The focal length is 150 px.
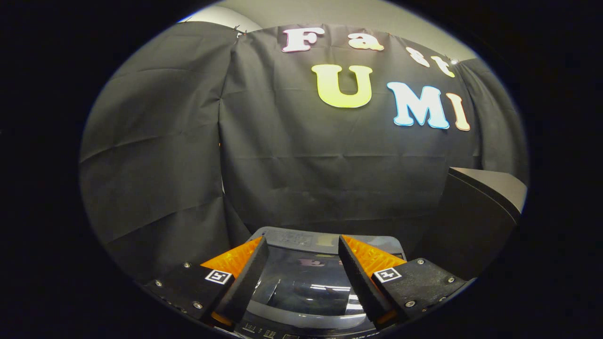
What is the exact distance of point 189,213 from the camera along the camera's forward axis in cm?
47.0

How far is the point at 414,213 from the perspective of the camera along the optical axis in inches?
27.78

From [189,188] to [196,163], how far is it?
0.12 meters

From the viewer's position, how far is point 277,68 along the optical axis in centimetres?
62.3

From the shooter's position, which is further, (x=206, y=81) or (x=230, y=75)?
(x=230, y=75)

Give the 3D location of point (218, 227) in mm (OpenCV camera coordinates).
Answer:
(-391, 262, 570)

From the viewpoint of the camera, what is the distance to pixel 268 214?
29.52 inches

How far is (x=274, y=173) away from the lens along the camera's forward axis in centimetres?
72.8

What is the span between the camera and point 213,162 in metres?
0.59

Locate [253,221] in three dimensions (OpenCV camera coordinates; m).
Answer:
(-0.279, 0.278, 0.750)

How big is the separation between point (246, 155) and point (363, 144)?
0.56 meters

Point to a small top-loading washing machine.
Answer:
(324, 241)

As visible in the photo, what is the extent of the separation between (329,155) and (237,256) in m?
0.67

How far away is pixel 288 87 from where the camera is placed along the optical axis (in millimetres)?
653

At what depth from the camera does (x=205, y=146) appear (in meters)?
0.55

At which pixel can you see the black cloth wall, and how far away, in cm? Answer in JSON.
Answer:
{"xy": [189, 164], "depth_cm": 48.7}

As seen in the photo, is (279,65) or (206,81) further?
(279,65)

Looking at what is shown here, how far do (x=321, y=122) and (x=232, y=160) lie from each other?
1.546 ft
